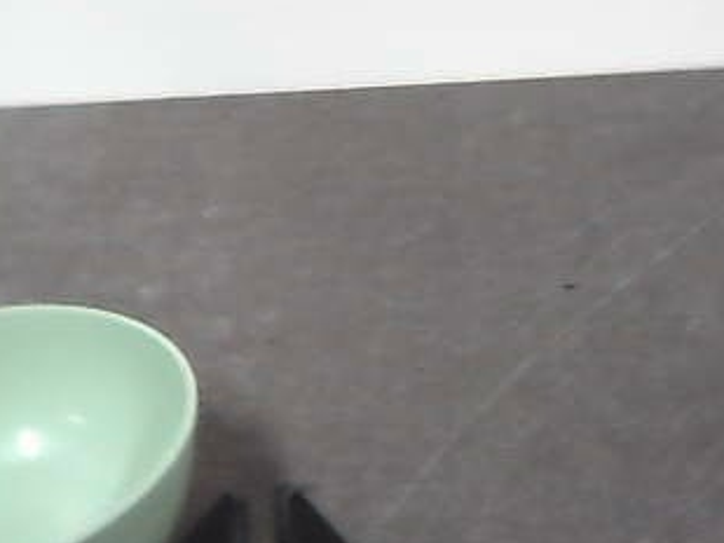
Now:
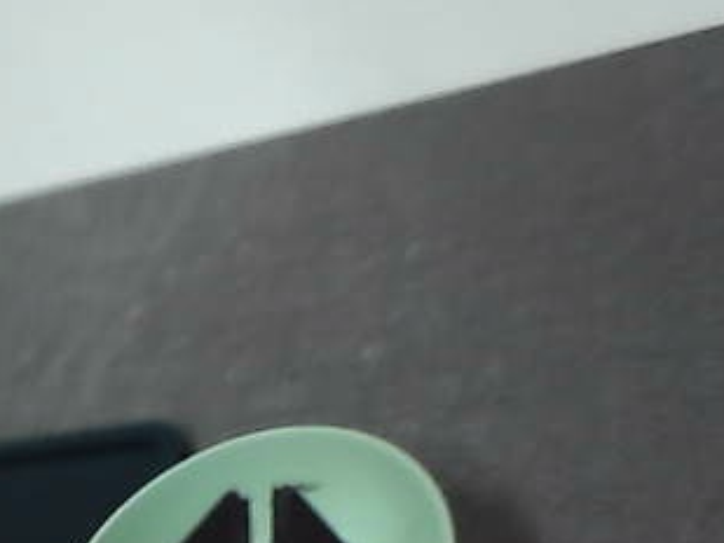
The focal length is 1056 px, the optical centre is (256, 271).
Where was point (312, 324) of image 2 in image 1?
[93, 260]
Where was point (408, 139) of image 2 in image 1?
[225, 125]
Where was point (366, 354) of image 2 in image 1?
[143, 291]
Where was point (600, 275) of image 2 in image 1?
[387, 251]
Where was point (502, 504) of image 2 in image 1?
[253, 427]
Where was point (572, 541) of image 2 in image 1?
[317, 464]
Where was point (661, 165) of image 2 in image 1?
[460, 174]
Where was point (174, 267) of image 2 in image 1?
out of view
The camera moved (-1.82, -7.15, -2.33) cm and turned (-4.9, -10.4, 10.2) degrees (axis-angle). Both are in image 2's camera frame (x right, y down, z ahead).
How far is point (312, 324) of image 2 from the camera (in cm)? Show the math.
In image 1: (93, 260)
Lens distortion: small
With the camera's turn undone = (93, 260) rotated by (4.9, 10.4, -10.2) degrees = (277, 182)
Shift in y = 182 - 324 = -142 px
Pixels from centre = 182 - 271 = -89 px
Depth = (focal length · move down - pixels from centre · move ahead) / shift = (1056 · (-7.15) - (-89) · (-2.33)) / (-142) = (-7550.4 - 207.37) / (-142) = -7757.77 / (-142) = 54.6 cm
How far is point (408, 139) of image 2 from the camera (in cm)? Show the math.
In image 1: (225, 125)
Lens distortion: small
With the camera's turn undone = (225, 125) rotated by (4.9, 10.4, -10.2) degrees = (384, 21)
Shift in y = 21 - 139 = -118 px
Pixels from centre = 21 - 271 = -250 px
Depth = (focal length · move down - pixels from centre · move ahead) / shift = (1056 · (-7.15) - (-250) · (-2.33)) / (-118) = (-7550.4 - 582.5) / (-118) = -8132.9 / (-118) = 68.9 cm
